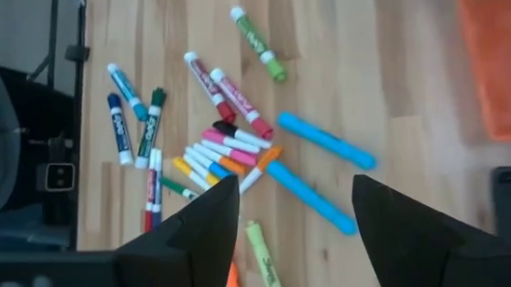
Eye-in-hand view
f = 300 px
<question>For pointing straight at the green marker seen at x=267, y=56, is the needed shift up or down in the camera frame? Tell me briefly.</question>
<answer>Up, toward the green marker seen at x=267, y=56.</answer>
<question>Project the fingertip-to-green marker seen at x=267, y=56 vector onto the approach axis: how long is it? No need to be exact. Tell me briefly.</question>
<answer>About 29 centimetres.</answer>
<question>if the hand moves 10 centimetres straight ahead, does it still fall short of the pink marker seen at x=235, y=97
True or false?</question>
<answer>True.</answer>
<question>distance left right from fingers to the pink marker seen at x=235, y=97? No need to be exact. Tell me briefly.</question>
<answer>Close to 5 centimetres to the left.</answer>
<question>Before grasping the green marker seen at x=267, y=56, should you move the gripper right? True or false?</question>
<answer>False.</answer>
